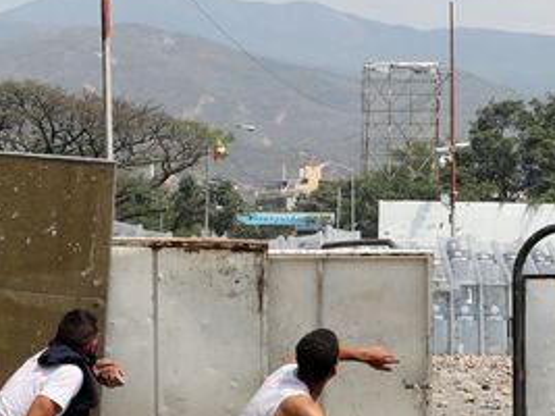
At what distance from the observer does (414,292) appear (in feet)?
30.1

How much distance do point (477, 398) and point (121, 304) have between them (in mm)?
10769

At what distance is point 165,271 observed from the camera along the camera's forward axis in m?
9.03

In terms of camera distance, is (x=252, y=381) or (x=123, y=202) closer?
(x=252, y=381)

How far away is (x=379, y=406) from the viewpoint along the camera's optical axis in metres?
9.22

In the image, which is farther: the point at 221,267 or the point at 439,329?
the point at 439,329

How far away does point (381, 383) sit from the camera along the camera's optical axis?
9208 mm

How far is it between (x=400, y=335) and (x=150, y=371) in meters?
1.38

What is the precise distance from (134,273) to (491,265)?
26726mm

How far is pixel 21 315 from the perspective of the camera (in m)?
8.56

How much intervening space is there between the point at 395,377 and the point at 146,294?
1457 millimetres

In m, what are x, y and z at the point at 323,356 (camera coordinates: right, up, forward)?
(0.21, -0.68, 7.63)

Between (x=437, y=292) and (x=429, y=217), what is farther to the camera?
(x=429, y=217)

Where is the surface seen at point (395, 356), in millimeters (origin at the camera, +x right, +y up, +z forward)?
(654, -821, 9153)

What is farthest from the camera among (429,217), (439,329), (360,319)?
(429,217)

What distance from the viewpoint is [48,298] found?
8587 mm

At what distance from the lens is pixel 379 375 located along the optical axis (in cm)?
922

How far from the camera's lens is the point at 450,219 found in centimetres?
6830

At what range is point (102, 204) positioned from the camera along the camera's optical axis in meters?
8.64

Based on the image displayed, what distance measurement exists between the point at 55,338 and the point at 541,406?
9.03 ft

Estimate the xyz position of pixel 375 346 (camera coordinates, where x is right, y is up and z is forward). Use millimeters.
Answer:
(538, -761, 9127)

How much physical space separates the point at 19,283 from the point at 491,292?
2570 cm

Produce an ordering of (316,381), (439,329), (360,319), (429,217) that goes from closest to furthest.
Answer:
1. (316,381)
2. (360,319)
3. (439,329)
4. (429,217)
